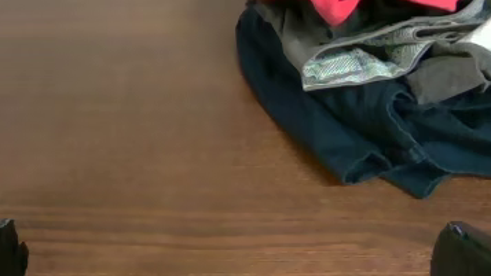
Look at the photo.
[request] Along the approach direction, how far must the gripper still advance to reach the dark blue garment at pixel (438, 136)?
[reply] 7.4 in.
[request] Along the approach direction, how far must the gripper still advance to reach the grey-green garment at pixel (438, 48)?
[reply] 8.3 in.
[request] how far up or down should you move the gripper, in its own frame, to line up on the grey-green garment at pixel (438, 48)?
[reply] 1.4 in down.
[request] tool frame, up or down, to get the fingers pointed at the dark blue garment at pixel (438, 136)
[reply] Down.
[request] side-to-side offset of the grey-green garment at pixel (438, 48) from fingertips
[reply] 5.6 in to the right.
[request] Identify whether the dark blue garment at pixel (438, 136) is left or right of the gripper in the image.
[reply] Right.
